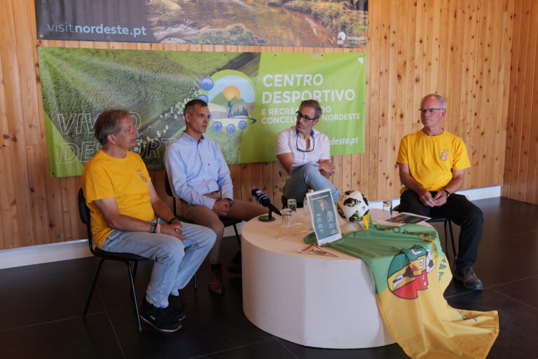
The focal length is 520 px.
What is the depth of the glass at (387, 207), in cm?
357.1
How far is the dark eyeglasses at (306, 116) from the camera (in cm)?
416.9
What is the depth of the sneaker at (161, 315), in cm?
312.8
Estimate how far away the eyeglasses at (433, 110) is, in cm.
374.0
